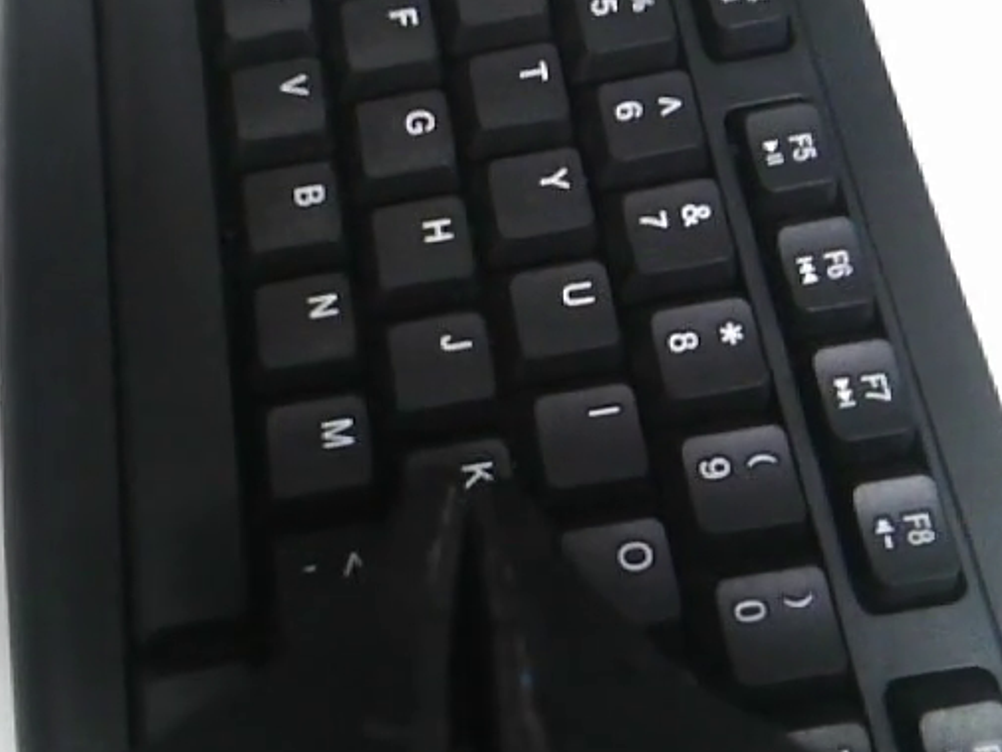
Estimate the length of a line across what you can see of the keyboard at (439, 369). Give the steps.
Actual size ≈ 14.6 cm
Edge pixels: (2, 369), (985, 369)
Apparent size = 985 − 2 = 983 px
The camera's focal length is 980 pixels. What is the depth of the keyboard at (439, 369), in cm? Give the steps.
Depth = focal length × actual size / apparent size = 980 × 14.6 / 983 = 14.6 cm
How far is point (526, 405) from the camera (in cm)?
14.0
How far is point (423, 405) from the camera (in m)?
0.139
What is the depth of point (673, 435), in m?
0.138
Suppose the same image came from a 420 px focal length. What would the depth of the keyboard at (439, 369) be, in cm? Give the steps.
Depth = focal length × actual size / apparent size = 420 × 14.6 / 983 = 6.2 cm
